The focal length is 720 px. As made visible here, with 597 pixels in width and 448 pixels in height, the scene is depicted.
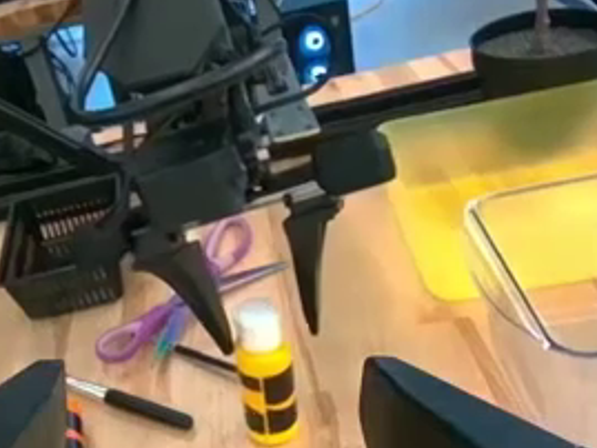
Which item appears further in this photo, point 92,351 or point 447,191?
point 447,191

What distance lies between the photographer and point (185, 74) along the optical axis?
0.322 metres

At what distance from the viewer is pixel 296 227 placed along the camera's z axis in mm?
392

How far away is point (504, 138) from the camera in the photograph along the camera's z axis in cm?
68.5

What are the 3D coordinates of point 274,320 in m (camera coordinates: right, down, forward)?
(-0.015, 0.056, 0.426)

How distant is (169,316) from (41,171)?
0.324 metres

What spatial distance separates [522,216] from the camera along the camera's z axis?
1.676 ft

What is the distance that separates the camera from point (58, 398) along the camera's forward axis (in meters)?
0.089

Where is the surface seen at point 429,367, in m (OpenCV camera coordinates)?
(0.085, 0.096, 0.501)

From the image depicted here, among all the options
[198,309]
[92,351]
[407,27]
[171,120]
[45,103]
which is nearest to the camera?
[171,120]

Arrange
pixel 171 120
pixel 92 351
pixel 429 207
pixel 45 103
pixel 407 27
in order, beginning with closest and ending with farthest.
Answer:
pixel 171 120, pixel 92 351, pixel 429 207, pixel 45 103, pixel 407 27

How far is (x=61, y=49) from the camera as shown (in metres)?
1.673

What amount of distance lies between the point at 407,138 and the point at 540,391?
0.898 ft

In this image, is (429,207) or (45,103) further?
(45,103)

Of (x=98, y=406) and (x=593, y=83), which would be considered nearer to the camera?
(x=98, y=406)

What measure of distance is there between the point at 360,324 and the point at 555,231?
0.144 m

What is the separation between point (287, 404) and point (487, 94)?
397 millimetres

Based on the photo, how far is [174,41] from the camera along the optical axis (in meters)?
0.318

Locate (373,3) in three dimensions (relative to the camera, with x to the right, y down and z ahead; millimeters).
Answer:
(354, -1095, 3815)

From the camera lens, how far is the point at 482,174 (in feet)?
2.285

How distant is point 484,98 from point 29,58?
125.9cm

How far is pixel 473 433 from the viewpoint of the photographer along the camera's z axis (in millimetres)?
86

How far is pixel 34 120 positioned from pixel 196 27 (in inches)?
18.43
